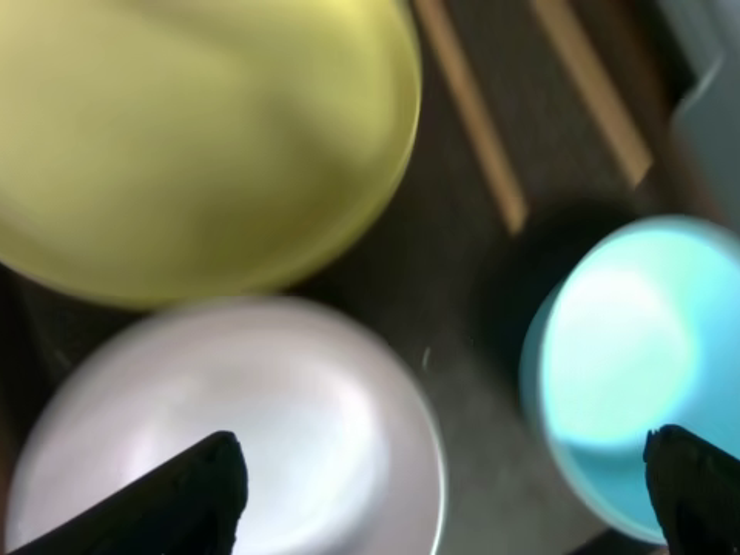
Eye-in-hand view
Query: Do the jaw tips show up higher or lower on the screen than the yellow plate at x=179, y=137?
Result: lower
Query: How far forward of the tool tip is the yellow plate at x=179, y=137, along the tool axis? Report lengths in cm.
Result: 14 centimetres
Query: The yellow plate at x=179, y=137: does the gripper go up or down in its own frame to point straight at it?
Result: up
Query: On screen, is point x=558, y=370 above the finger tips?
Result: yes
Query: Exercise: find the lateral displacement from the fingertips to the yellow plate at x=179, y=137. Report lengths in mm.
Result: 107 millimetres left
